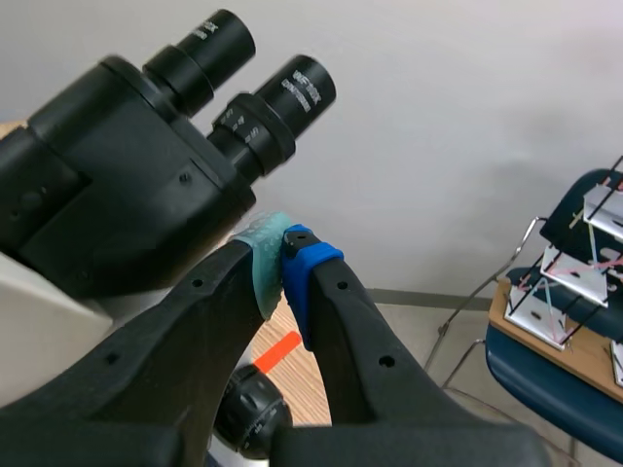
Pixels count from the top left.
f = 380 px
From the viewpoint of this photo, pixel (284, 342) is 48.3 centimetres away.
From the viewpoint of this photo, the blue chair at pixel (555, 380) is 89.9 centimetres away.
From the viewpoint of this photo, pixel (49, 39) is 84.1 centimetres away.
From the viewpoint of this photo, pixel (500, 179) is 116.5 centimetres away.
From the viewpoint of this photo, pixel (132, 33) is 83.9 centimetres away.
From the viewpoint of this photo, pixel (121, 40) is 84.7 centimetres away.
